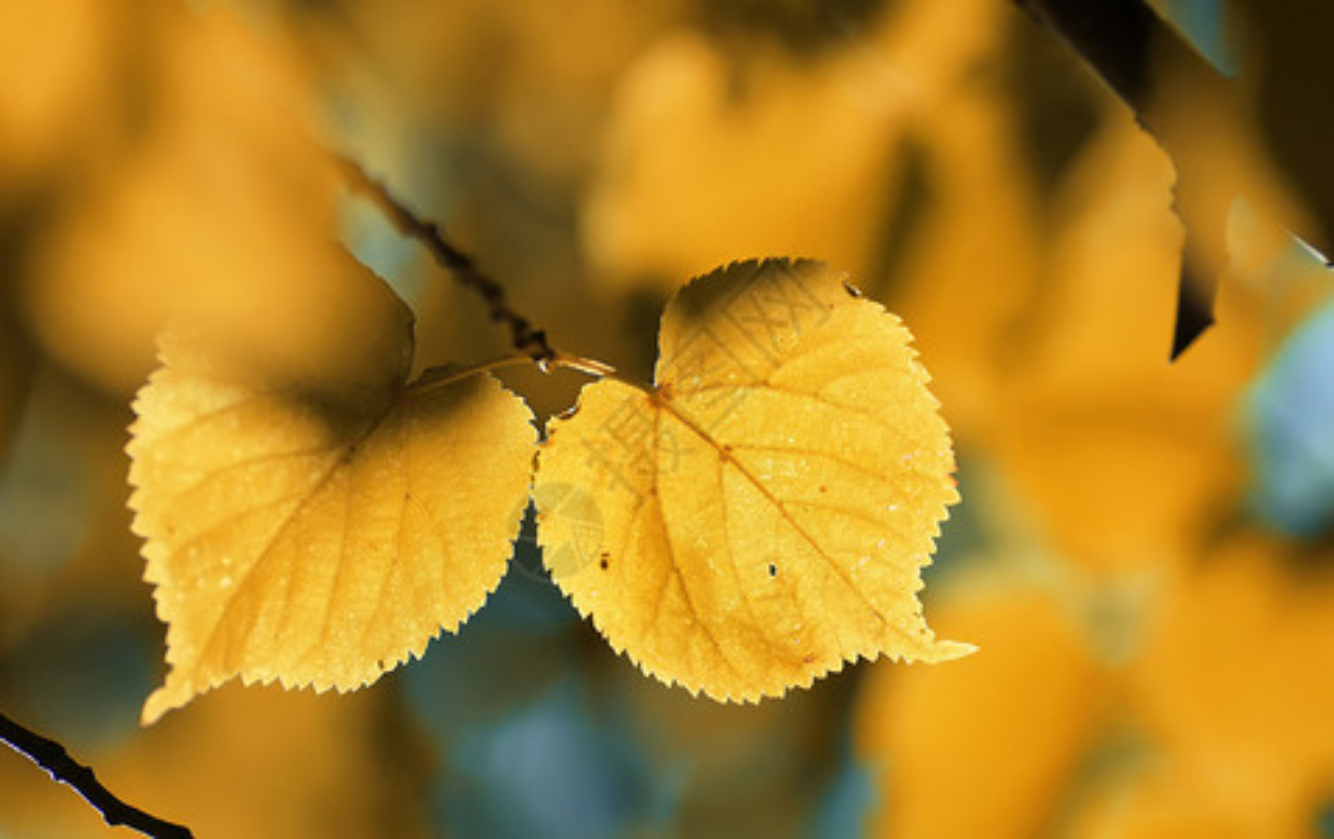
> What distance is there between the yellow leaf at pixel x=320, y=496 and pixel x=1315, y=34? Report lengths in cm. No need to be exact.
Approximately 15 cm
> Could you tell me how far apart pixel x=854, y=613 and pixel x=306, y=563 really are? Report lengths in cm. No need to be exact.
Approximately 8 cm
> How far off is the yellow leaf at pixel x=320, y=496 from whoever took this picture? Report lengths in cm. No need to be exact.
Approximately 20 cm
